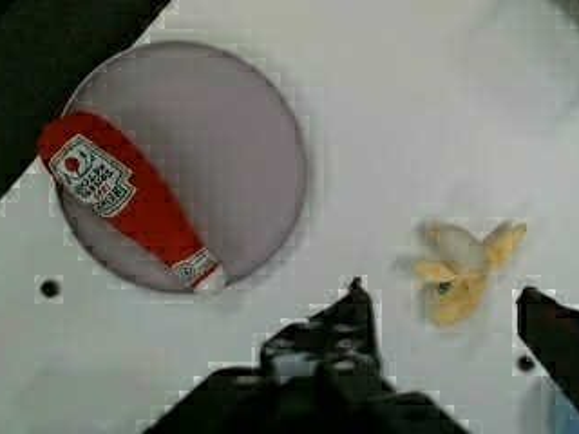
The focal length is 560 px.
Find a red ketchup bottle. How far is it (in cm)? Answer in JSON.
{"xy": [132, 199], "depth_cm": 49.6}
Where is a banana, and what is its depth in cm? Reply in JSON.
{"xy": [464, 272], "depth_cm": 56.2}
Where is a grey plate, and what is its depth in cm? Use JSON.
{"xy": [219, 127], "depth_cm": 55.4}
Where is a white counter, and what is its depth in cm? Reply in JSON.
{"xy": [400, 109], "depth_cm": 56.8}
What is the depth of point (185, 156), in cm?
55.3
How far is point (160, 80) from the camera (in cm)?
55.6
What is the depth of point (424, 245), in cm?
56.7
